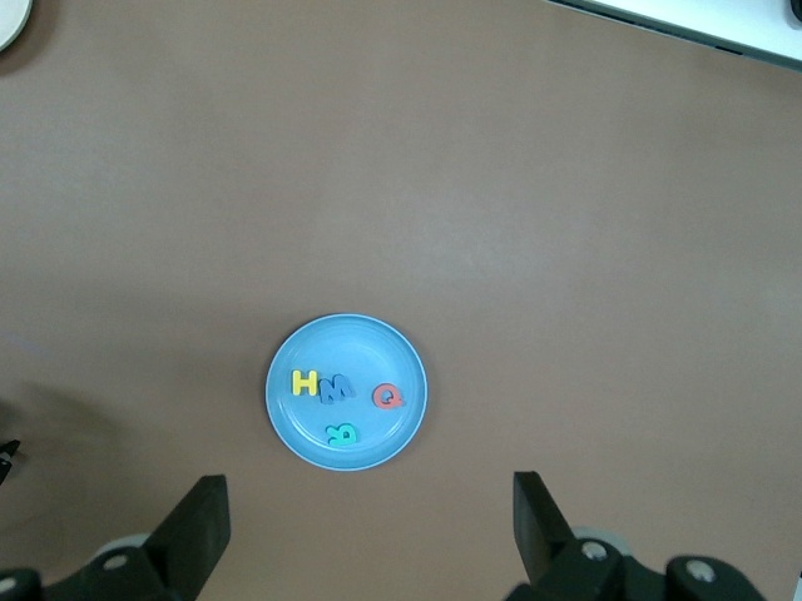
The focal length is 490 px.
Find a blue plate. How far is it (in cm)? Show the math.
Location: (346, 391)
Endpoints: (266, 392), (426, 392)
Apparent span = 426 - 266 = 160 px
True span ≈ 19.8 cm
Distance = focal length · true span / apparent span = 490 · 19.8 / 160 = 60.6 cm
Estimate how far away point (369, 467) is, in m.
0.606
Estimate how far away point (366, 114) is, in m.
0.598
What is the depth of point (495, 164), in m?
0.613
